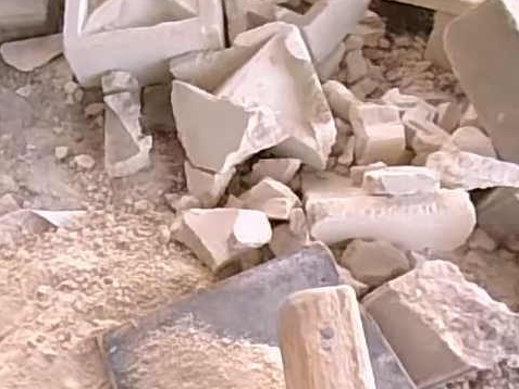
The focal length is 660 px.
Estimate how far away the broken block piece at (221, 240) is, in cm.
70.6
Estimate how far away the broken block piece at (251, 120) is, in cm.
77.9
